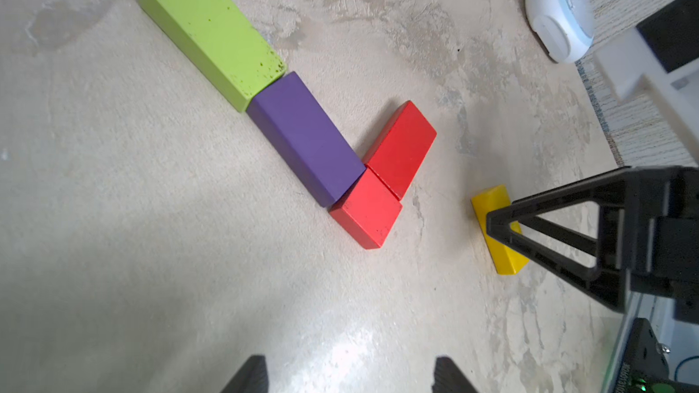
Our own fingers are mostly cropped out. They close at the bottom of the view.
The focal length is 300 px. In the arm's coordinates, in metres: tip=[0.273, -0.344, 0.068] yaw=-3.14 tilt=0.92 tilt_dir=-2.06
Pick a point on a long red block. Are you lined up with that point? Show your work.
Long red block: pixel (396, 155)
Spot straight below the gripper: (295, 351)
Offset right in the picture ≈ 0.051 m
Offset up in the picture ≈ 0.099 m
Picture right, in the arm's axes = (cos(yaw), sin(yaw)) = (cos(-3.14), sin(-3.14)) = (-1.000, -0.002)
Picture up, in the arm's axes = (-sin(yaw), cos(yaw)) = (0.002, -1.000)
Move = offset right × picture right + offset up × picture up = 0.051 × (-1.000, -0.002) + 0.099 × (0.002, -1.000) = (-0.051, -0.099) m
New position = tip + move = (0.273, -0.344) + (-0.051, -0.099) = (0.222, -0.443) m
Distance to move = √((-0.051)² + (-0.099)²) = 0.111 m
Lined up (within 0.02 m)? 0.111 ≥ 0.02, so no
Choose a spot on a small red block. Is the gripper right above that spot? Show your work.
Small red block: pixel (366, 211)
Spot straight below the gripper: (295, 351)
Offset right in the picture ≈ 0.029 m
Offset up in the picture ≈ 0.064 m
Picture right, in the arm's axes = (cos(yaw), sin(yaw)) = (cos(-3.14), sin(-3.14)) = (-1.000, -0.002)
Picture up, in the arm's axes = (-sin(yaw), cos(yaw)) = (0.002, -1.000)
Move = offset right × picture right + offset up × picture up = 0.029 × (-1.000, -0.002) + 0.064 × (0.002, -1.000) = (-0.029, -0.064) m
New position = tip + move = (0.273, -0.344) + (-0.029, -0.064) = (0.244, -0.408) m
Distance to move = √((-0.029)² + (-0.064)²) = 0.070 m
Lined up (within 0.02 m)? 0.070 ≥ 0.02, so no
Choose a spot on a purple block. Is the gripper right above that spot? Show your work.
Purple block: pixel (285, 112)
Spot straight below the gripper: (295, 351)
Offset right in the picture ≈ -0.018 m
Offset up in the picture ≈ 0.102 m
Picture right, in the arm's axes = (cos(yaw), sin(yaw)) = (cos(-3.14), sin(-3.14)) = (-1.000, -0.002)
Picture up, in the arm's axes = (-sin(yaw), cos(yaw)) = (0.002, -1.000)
Move = offset right × picture right + offset up × picture up = -0.018 × (-1.000, -0.002) + 0.102 × (0.002, -1.000) = (0.018, -0.102) m
New position = tip + move = (0.273, -0.344) + (0.018, -0.102) = (0.291, -0.446) m
Distance to move = √(0.018² + (-0.102)²) = 0.104 m
Lined up (within 0.02 m)? 0.104 ≥ 0.02, so no
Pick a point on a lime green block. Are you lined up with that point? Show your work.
Lime green block: pixel (185, 1)
Spot straight below the gripper: (295, 351)
Offset right in the picture ≈ -0.067 m
Offset up in the picture ≈ 0.139 m
Picture right, in the arm's axes = (cos(yaw), sin(yaw)) = (cos(-3.14), sin(-3.14)) = (-1.000, -0.002)
Picture up, in the arm's axes = (-sin(yaw), cos(yaw)) = (0.002, -1.000)
Move = offset right × picture right + offset up × picture up = -0.067 × (-1.000, -0.002) + 0.139 × (0.002, -1.000) = (0.067, -0.139) m
New position = tip + move = (0.273, -0.344) + (0.067, -0.139) = (0.340, -0.483) m
Distance to move = √(0.067² + (-0.139)²) = 0.154 m
Lined up (within 0.02 m)? 0.154 ≥ 0.02, so no
